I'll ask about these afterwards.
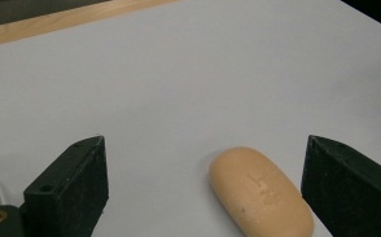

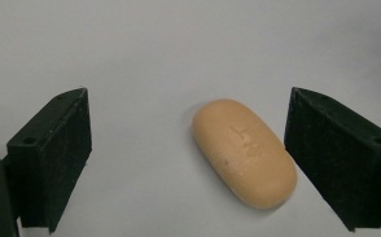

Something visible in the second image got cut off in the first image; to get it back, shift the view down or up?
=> Down
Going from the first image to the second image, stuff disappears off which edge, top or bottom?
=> Top
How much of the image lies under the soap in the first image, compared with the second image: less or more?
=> Less
